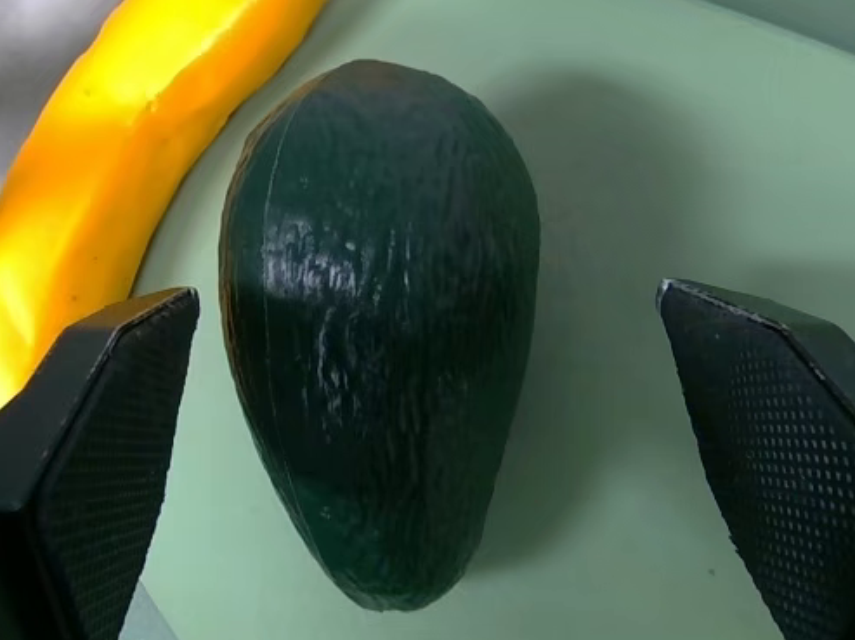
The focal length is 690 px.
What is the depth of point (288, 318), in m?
0.092
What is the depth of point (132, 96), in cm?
17.0
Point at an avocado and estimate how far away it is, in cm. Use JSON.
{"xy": [378, 320], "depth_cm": 8.8}
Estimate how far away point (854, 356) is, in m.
0.070
